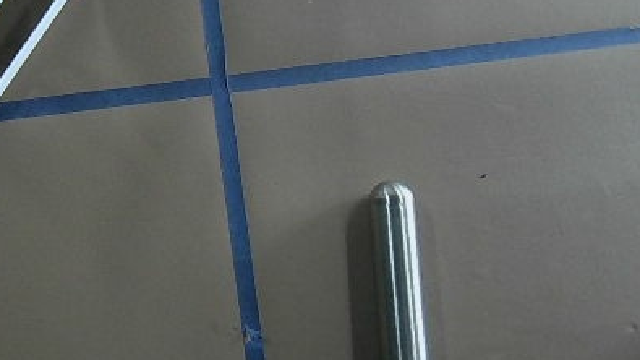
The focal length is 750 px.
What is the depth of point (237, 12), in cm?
40.8
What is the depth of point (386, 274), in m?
0.388
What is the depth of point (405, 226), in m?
0.387
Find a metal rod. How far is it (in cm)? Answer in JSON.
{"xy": [405, 346], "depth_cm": 38.2}
